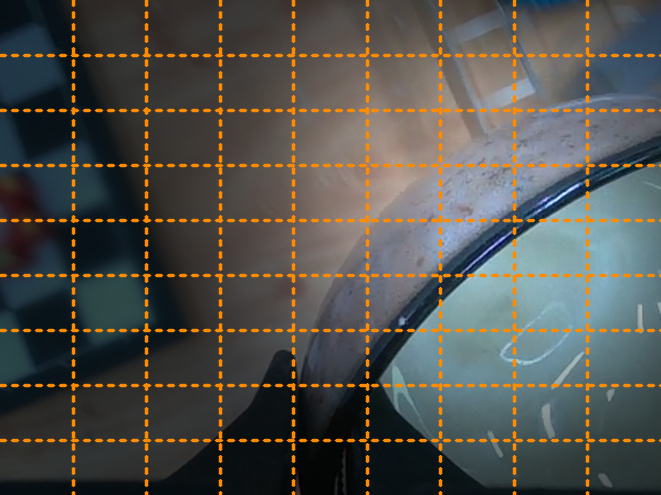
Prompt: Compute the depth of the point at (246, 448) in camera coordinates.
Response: 89 millimeters

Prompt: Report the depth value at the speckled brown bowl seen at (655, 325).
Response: 166 millimeters

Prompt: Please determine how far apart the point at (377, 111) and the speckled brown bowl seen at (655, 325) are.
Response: 242 millimeters

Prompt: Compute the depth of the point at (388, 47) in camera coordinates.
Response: 386 millimeters

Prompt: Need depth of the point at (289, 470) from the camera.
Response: 84 millimeters

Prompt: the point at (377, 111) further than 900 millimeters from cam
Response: nope

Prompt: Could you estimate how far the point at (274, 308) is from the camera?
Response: 371 millimeters

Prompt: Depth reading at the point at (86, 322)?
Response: 356 millimeters

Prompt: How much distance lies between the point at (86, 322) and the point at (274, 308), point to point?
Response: 100 millimeters

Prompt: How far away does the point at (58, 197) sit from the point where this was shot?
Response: 366 millimeters

